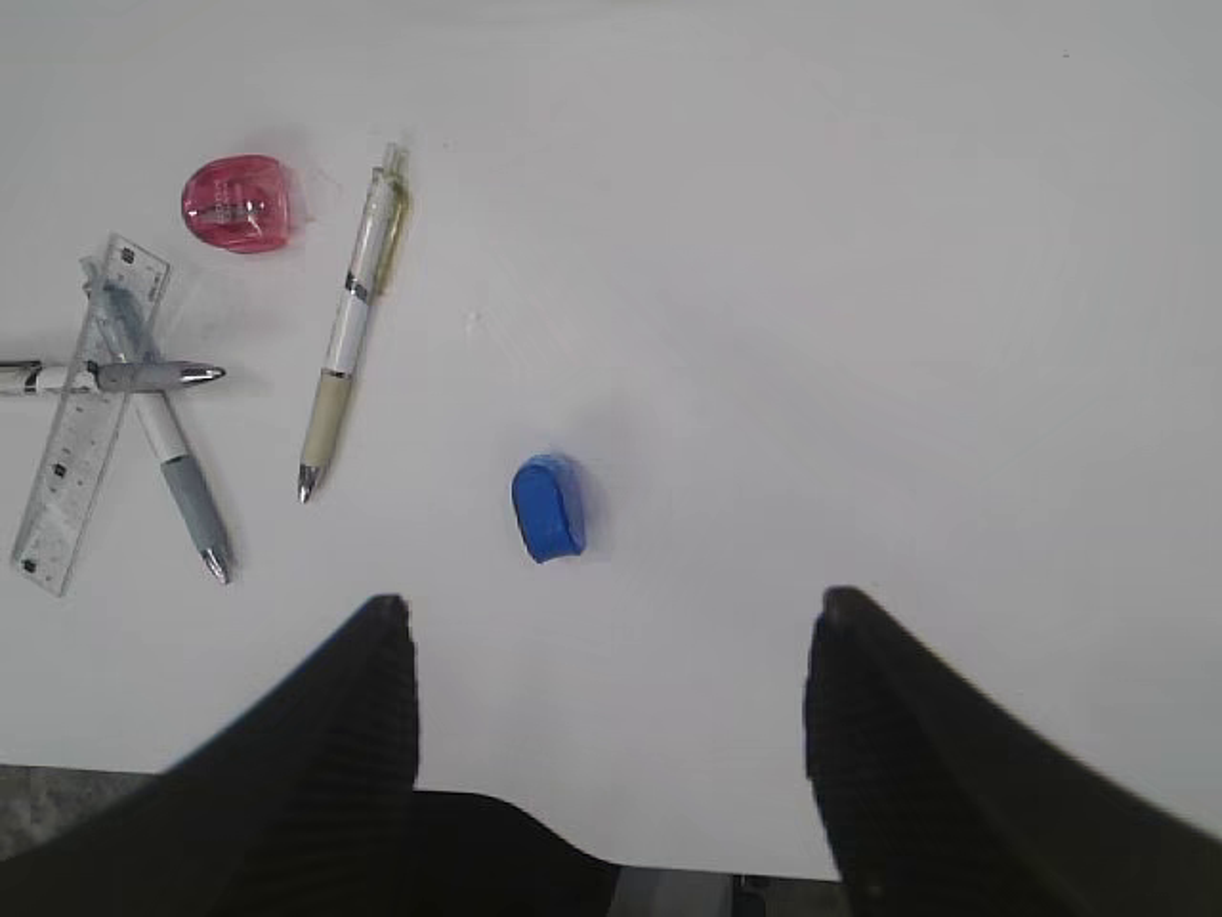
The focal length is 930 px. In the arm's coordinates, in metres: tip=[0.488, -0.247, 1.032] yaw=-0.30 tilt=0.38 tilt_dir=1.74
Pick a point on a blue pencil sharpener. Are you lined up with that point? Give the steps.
Blue pencil sharpener: pixel (548, 509)
Going straight down, the gripper lands at: (706, 428)
Offset right in the picture ≈ -0.055 m
Offset up in the picture ≈ -0.026 m
Picture right, in the arm's axes = (cos(yaw), sin(yaw)) = (cos(-0.30), sin(-0.30)) = (0.955, -0.296)
Picture up, in the arm's axes = (-sin(yaw), cos(yaw)) = (0.296, 0.955)
Move = offset right * picture right + offset up * picture up = -0.055 * (0.955, -0.296) + (-0.026) * (0.296, 0.955) = (-0.060, -0.009) m
New position = tip + move = (0.488, -0.247) + (-0.060, -0.009) = (0.428, -0.256) m
Length of the move = sqrt((-0.060)^2 + (-0.009)^2) = 0.061 m
Lined up (within 0.02 m)? 0.061 >= 0.02, so no
